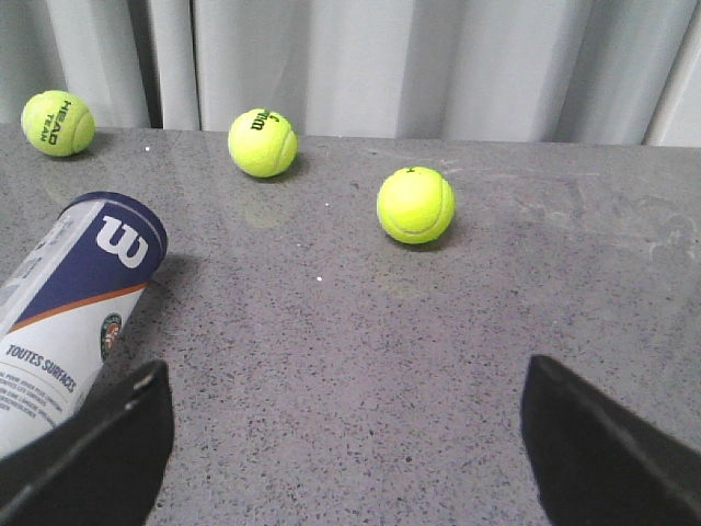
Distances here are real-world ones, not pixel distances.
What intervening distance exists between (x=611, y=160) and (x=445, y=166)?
19.7cm

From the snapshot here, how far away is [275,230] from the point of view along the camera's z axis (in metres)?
0.49

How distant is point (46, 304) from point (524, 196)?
0.44 metres

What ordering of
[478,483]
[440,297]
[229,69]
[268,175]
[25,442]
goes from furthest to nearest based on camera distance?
[229,69] → [268,175] → [440,297] → [478,483] → [25,442]

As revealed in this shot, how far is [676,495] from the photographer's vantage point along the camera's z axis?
67 mm

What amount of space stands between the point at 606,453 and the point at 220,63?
597 mm

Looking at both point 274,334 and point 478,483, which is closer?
point 478,483

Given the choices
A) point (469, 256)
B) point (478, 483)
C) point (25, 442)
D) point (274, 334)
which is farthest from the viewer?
point (469, 256)

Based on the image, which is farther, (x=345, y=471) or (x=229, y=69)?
(x=229, y=69)

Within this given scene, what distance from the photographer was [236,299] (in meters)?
0.42

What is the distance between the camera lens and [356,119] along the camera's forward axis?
65.0cm

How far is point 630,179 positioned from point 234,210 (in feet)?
1.39

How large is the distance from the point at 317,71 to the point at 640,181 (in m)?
0.38

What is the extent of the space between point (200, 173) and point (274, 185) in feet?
0.27

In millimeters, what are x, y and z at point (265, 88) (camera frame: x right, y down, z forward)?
(-94, -188, 628)

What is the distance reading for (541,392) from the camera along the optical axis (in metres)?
0.10

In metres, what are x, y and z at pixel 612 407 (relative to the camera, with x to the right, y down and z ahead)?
(0.044, 0.026, 0.091)

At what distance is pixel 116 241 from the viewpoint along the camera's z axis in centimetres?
36.2

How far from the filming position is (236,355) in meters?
0.37

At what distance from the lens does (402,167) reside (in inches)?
23.40

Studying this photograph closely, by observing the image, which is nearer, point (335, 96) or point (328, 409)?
point (328, 409)

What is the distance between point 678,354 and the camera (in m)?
0.39

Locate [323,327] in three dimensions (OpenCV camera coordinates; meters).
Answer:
(-0.017, 0.056, 0.397)
